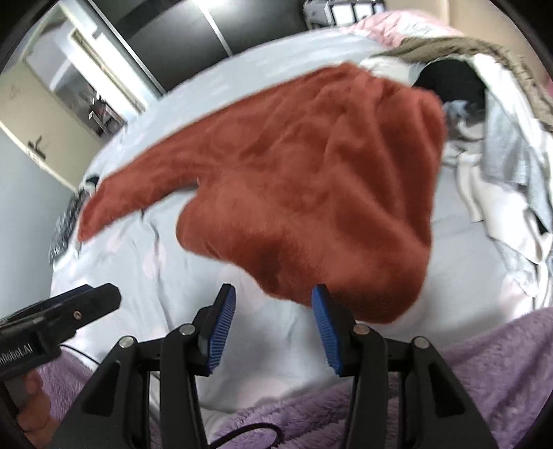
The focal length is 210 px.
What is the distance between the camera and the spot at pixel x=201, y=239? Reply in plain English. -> Looks like 9.5 in.
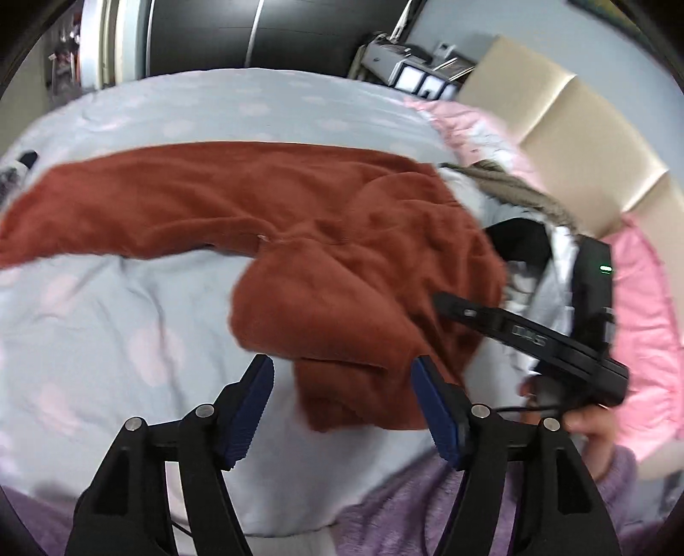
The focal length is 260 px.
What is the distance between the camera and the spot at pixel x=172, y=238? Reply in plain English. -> Looks like 10.2 in.
